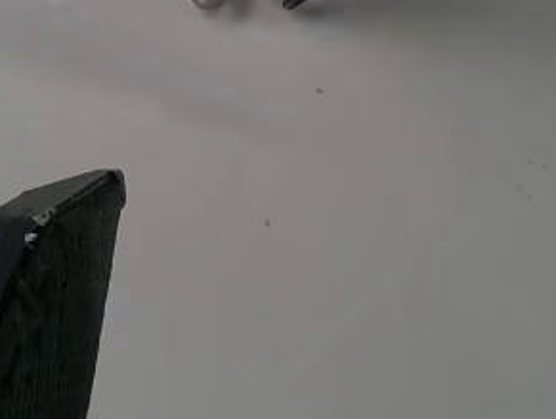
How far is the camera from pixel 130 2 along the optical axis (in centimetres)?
24.1

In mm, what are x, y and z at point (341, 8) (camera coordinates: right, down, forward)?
(21, -67, 245)

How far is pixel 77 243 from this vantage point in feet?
0.270

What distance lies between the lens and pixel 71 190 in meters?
0.087

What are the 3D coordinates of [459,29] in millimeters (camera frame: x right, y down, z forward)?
(60, -59, 244)

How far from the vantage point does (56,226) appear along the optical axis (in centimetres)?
7.6

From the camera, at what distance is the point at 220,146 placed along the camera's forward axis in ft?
0.712

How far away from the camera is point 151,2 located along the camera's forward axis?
0.242 meters

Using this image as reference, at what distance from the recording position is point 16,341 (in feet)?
0.222

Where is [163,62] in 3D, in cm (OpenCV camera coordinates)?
(-3.5, -4.6, 23.1)

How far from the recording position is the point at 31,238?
0.237 ft

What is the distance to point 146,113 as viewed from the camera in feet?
0.725
